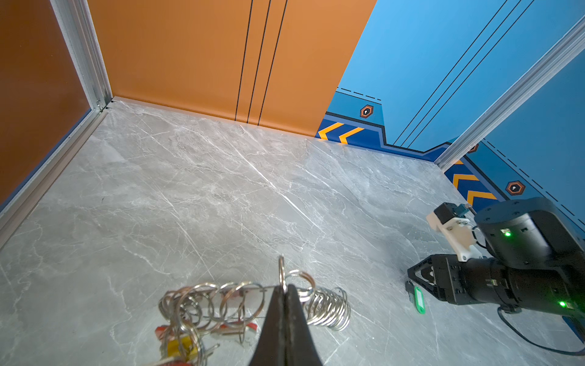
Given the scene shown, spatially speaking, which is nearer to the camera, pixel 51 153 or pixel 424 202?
pixel 51 153

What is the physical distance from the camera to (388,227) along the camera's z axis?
1.705 feet

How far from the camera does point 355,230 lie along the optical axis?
1.566 ft

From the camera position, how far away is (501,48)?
1.921 feet

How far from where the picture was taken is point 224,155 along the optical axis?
50.6 centimetres

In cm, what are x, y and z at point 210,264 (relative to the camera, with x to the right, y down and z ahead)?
(-12.2, 13.1, 33.7)

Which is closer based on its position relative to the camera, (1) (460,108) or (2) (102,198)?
(2) (102,198)

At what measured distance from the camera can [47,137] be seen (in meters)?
0.40

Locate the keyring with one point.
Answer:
[240, 301]

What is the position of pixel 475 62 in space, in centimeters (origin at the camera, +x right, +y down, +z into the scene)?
(56.8, -32.4, 60.6)

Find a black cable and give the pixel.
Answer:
(529, 341)

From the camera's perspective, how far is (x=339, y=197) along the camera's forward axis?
535 millimetres

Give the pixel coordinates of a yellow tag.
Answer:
(180,347)

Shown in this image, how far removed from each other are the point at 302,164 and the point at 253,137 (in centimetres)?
15.7

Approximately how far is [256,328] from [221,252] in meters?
0.12

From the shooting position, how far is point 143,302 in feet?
0.92

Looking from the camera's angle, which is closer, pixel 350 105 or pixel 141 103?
pixel 141 103

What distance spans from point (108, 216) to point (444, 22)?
84.4cm

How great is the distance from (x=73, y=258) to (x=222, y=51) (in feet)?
1.57

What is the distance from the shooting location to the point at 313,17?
47.8cm
